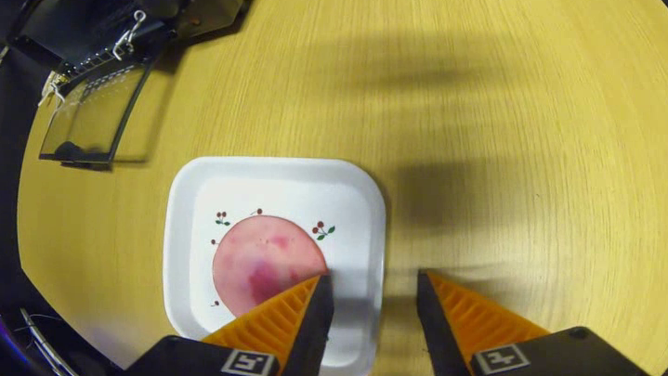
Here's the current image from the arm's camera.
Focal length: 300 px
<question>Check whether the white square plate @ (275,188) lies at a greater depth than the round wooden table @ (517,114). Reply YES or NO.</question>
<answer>YES</answer>
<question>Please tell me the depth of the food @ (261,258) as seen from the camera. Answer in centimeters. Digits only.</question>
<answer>17.7</answer>
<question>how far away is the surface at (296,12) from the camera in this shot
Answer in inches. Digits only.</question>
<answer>8.6</answer>
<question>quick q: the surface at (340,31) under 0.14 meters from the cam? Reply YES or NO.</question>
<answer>NO</answer>
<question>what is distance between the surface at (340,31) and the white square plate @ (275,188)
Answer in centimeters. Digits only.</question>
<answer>13.9</answer>
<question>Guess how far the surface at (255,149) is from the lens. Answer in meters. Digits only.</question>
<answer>0.196</answer>
